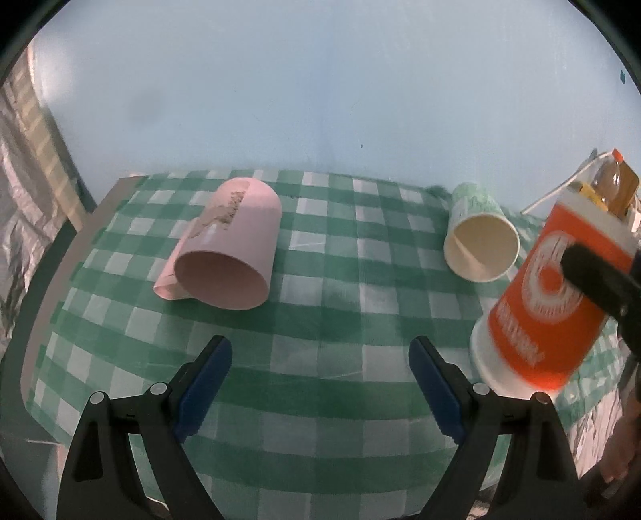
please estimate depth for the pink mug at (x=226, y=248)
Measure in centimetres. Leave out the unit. 14.5
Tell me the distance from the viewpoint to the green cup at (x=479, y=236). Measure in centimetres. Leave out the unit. 21.7
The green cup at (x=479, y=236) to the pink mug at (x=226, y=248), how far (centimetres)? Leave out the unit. 23.7
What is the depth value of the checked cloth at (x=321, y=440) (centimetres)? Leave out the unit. 14.0
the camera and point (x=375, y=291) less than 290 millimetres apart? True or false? True.
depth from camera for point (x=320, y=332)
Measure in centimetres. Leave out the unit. 19.2
